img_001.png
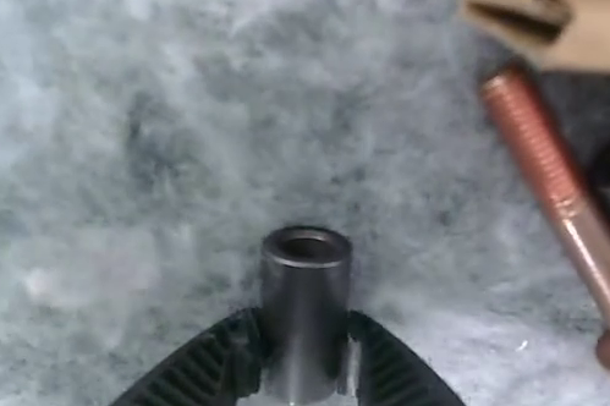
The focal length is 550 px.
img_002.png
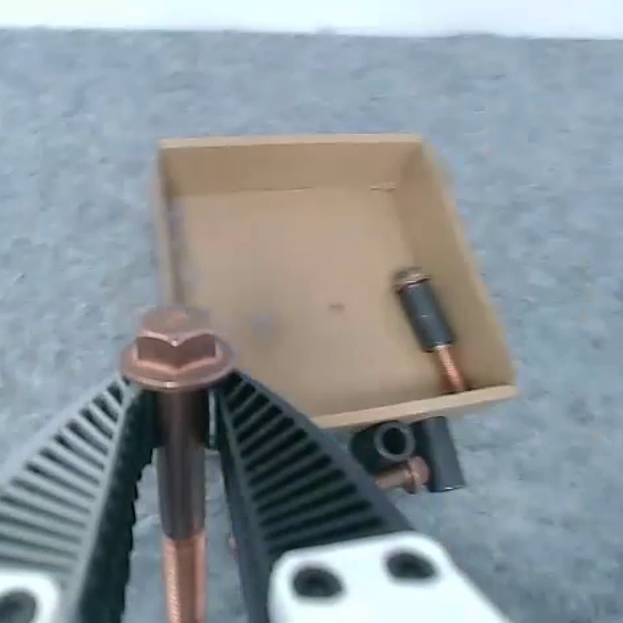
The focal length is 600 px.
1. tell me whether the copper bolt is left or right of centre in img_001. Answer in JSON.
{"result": "right"}
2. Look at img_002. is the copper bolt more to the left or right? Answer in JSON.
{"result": "left"}
